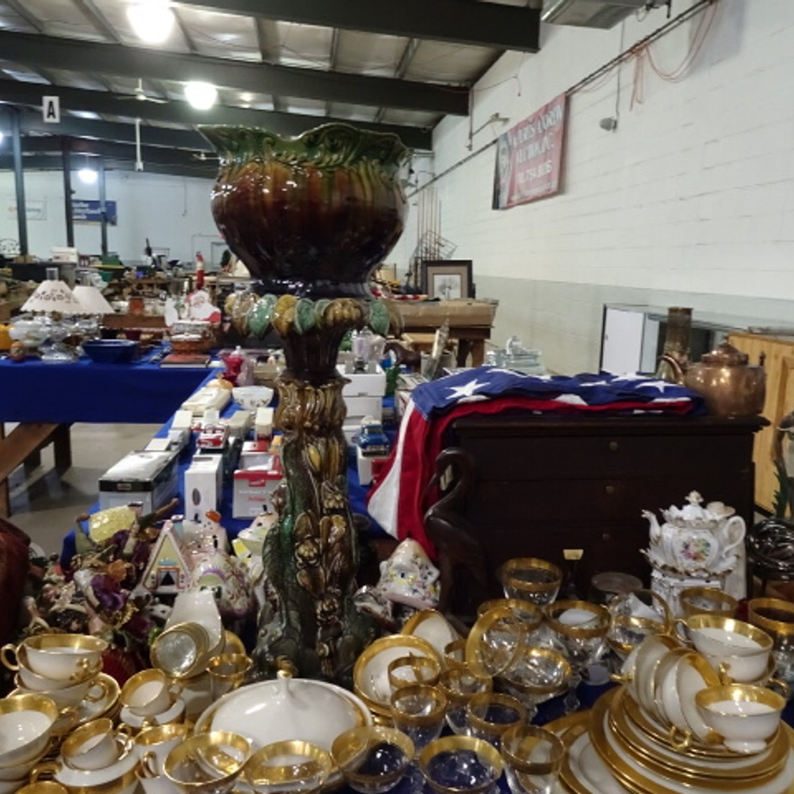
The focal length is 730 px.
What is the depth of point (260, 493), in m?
1.67
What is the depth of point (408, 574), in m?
1.11
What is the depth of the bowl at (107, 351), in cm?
411.8
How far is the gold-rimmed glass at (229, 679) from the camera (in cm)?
101.1
